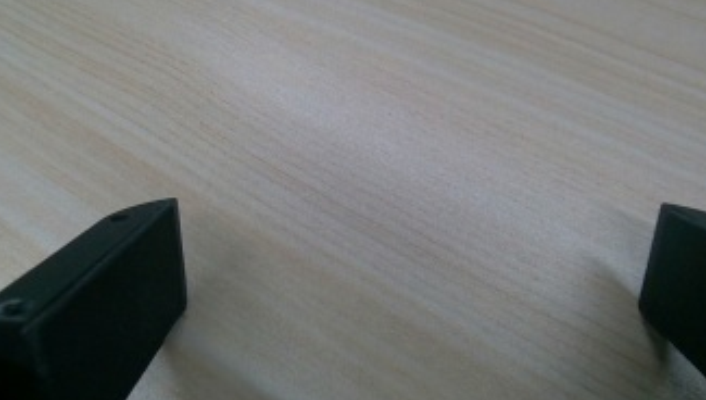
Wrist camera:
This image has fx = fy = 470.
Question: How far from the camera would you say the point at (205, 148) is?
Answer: Roughly 11.6 centimeters

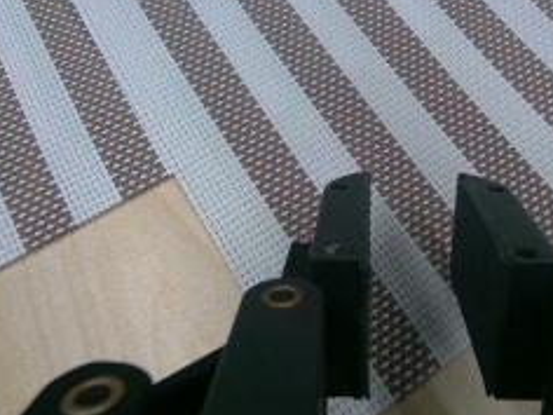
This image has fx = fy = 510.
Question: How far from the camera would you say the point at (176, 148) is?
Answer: Roughly 12.9 centimeters

